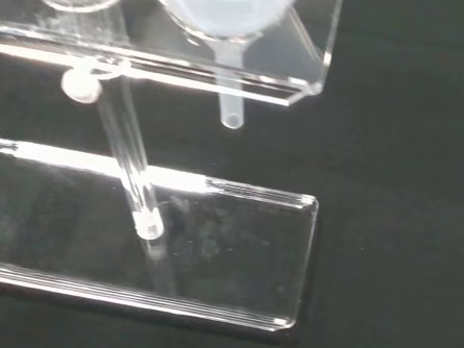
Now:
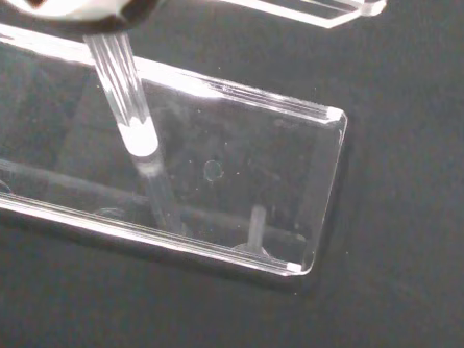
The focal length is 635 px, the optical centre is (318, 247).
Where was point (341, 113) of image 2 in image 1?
[313, 198]
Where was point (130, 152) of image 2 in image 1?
[140, 236]
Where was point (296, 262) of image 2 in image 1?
[281, 317]
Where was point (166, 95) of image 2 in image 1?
[169, 192]
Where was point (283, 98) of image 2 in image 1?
[265, 190]
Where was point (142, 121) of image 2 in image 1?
[150, 210]
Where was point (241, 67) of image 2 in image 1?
[228, 167]
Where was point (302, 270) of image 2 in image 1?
[287, 323]
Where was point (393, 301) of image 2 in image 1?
[368, 346]
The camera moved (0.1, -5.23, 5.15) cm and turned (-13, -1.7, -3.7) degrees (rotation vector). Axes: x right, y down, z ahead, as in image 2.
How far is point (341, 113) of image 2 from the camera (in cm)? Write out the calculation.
Match in image 1: (313, 198)
Lens distortion: small
With the camera's turn undone = (313, 198) rotated by (13, 1.7, 3.7) degrees = (340, 48)
Parallax in y = 48 - 113 = -65 px
Pixels from centre = 48 - 247 = -199 px
Depth = (focal length * move down - pixels from centre * move ahead) / parallax = (635 * (-5.23) - (-199) * 5.15) / (-65) = (-3321.05 - (-1024.85)) / (-65) = -2296.2 / (-65) = 35.3 cm
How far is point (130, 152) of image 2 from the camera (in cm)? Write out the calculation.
Match in image 1: (140, 236)
Lens distortion: small
With the camera's turn undone = (140, 236) rotated by (13, 1.7, 3.7) degrees = (161, 78)
Parallax in y = 78 - 152 = -74 px
Pixels from centre = 78 - 247 = -169 px
Depth = (focal length * move down - pixels from centre * move ahead) / parallax = (635 * (-5.23) - (-169) * 5.15) / (-74) = (-3321.05 - (-870.35)) / (-74) = -2450.7 / (-74) = 33.1 cm
